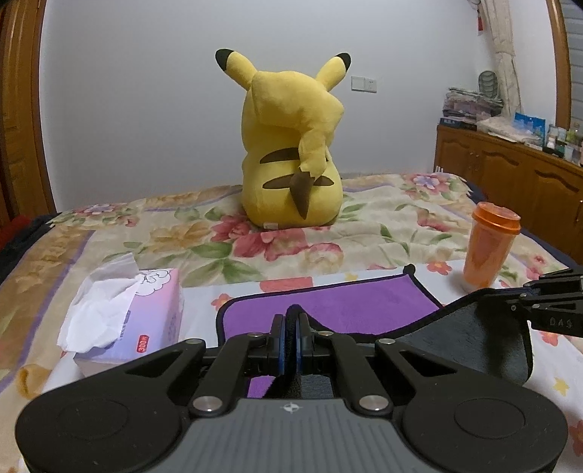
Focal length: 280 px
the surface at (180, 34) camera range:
112.8 cm.
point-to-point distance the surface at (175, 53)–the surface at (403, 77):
135.5 cm.
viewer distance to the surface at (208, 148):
144.9 cm.
